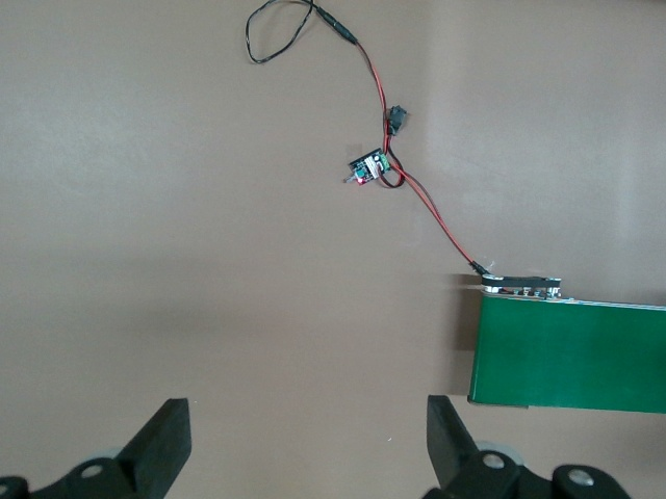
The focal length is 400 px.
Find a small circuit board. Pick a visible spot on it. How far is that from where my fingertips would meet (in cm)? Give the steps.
Where the fingertips would meet: pixel (311, 406), depth: about 16.4 cm
Small circuit board: pixel (366, 168), depth: about 56.4 cm
Ahead = object depth - fingertip depth = 56.4 - 16.4 = 40.0 cm
Right of the fingertips: about 5.3 cm
Down from the fingertips: about -18.1 cm
Straight-line distance = sqrt(ahead^2 + right^2 + down^2) = sqrt(40.0^2 + 5.3^2 + (-18.1)^2) = 44.2 cm
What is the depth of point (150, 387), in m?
0.607
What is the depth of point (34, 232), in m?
0.571
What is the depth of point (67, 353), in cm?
59.6
